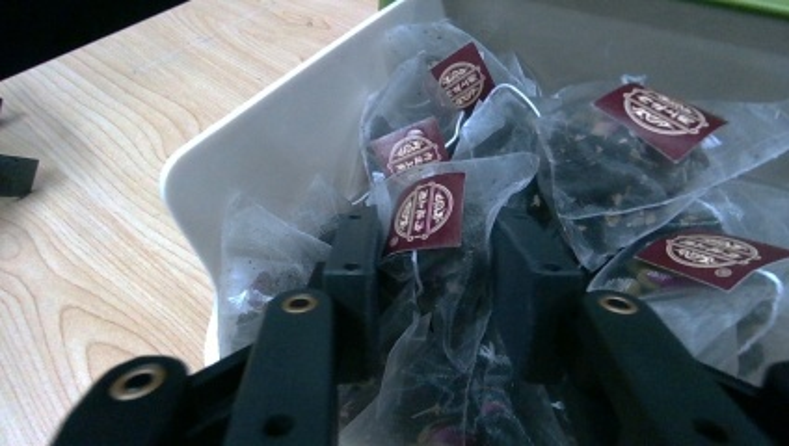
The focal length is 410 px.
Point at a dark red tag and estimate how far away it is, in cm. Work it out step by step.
Pixel: (462, 73)
Opposite edges: (447, 90), (484, 65)
Span in the image = √((484 − 447)² + (90 − 65)²) = 45 px
True span ≈ 1.5 cm
Distance = focal length × true span / span in the image = 410 × 1.5 / 45 = 13.7 cm
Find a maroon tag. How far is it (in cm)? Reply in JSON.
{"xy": [672, 125], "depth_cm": 8.1}
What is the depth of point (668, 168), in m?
0.083
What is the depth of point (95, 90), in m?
0.313
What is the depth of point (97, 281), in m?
0.203
